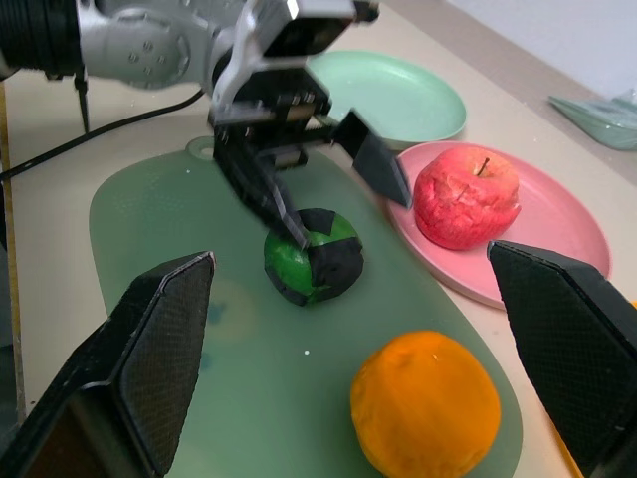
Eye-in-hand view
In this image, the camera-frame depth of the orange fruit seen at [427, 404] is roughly 17 cm.
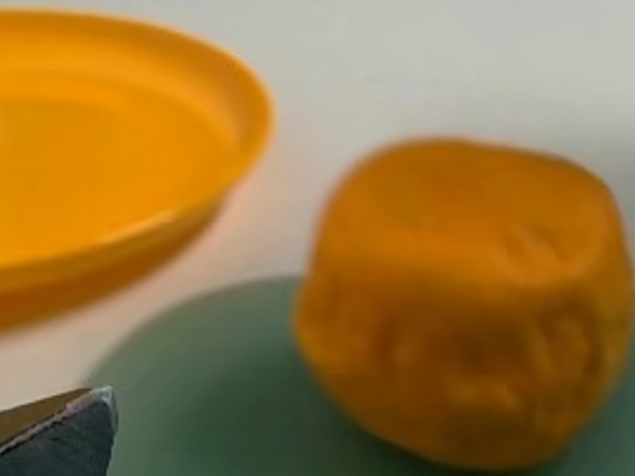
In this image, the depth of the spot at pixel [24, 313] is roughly 24 cm.
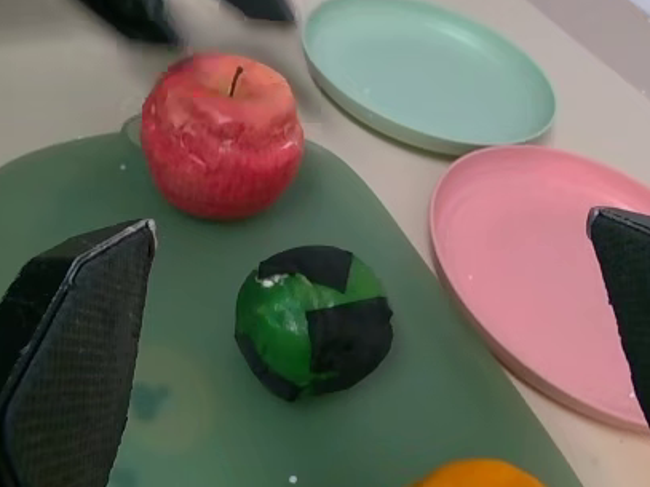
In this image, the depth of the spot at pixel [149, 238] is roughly 10 cm.
